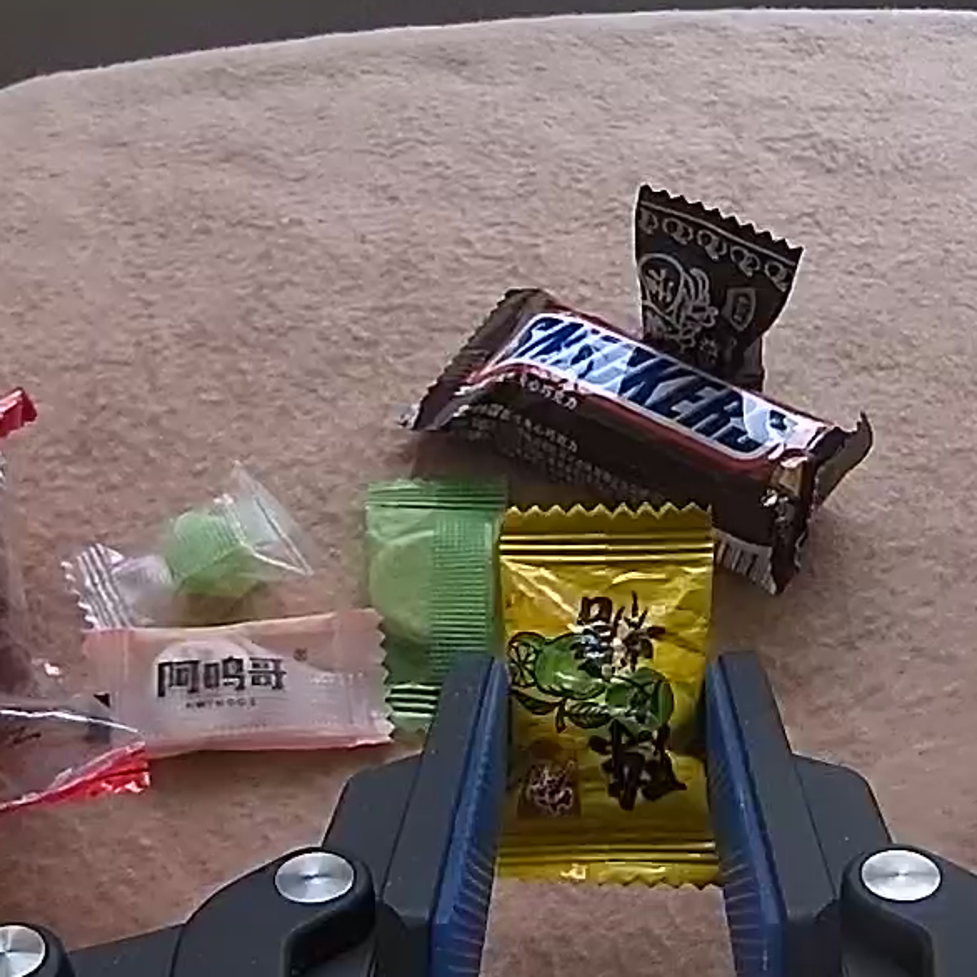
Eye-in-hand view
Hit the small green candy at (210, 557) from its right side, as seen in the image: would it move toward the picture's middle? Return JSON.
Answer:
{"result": "no"}
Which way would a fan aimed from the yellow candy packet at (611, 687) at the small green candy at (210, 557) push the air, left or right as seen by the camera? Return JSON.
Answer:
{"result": "left"}
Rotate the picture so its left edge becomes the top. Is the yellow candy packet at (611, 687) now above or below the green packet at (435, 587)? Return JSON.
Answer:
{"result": "below"}
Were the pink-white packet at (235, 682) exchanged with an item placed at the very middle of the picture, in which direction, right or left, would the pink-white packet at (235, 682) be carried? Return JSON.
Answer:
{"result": "right"}
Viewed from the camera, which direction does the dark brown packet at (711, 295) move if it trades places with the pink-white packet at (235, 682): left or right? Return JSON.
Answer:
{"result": "left"}
